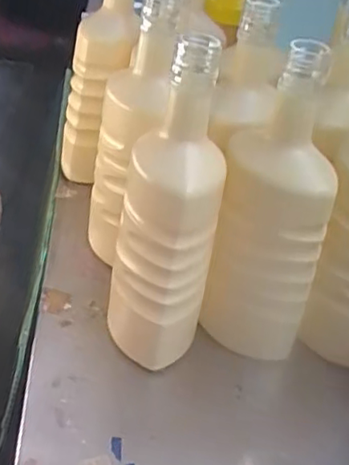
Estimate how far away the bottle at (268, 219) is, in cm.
46.8
